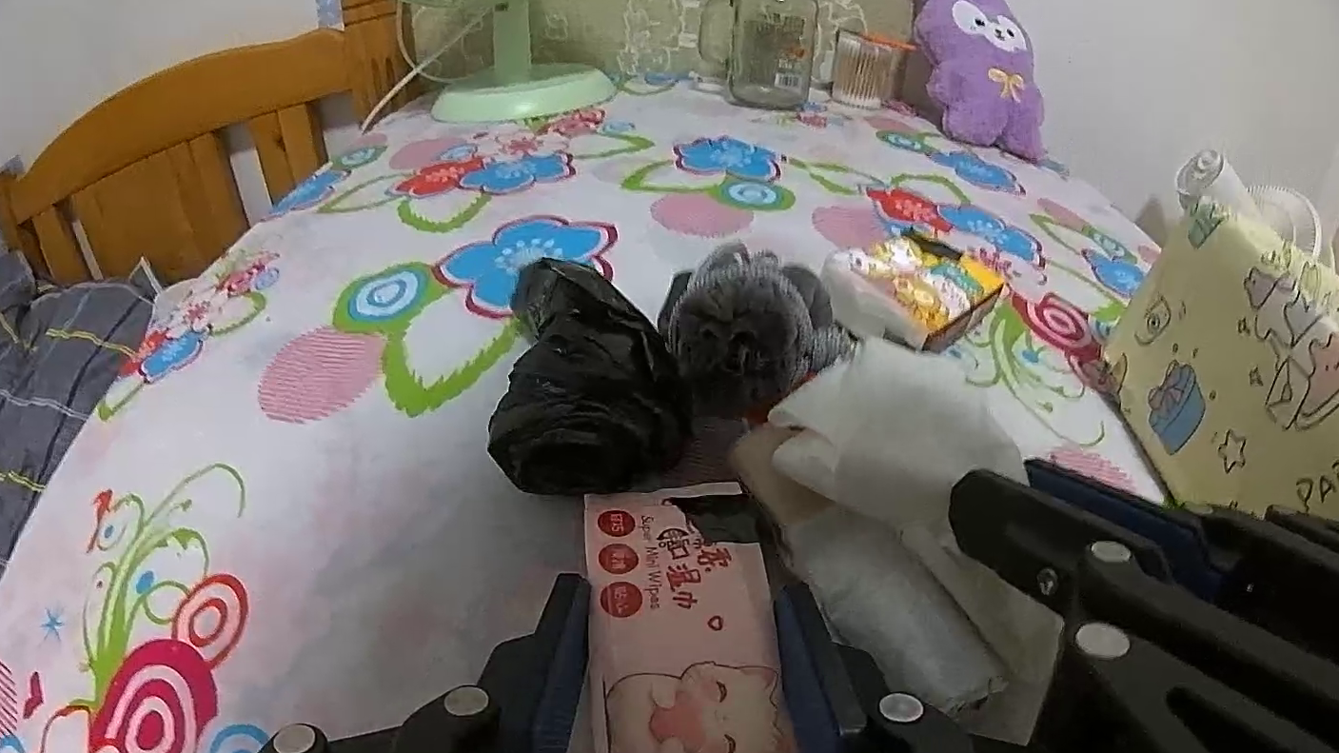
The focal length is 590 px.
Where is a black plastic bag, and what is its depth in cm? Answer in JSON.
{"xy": [589, 415], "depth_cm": 14.2}
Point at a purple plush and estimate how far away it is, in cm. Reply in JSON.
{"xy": [981, 84], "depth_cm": 43.1}
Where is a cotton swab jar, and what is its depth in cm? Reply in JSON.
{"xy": [870, 63], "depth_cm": 47.3}
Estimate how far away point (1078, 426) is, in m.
0.192
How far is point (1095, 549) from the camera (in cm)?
7.3
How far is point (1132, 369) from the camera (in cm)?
18.5
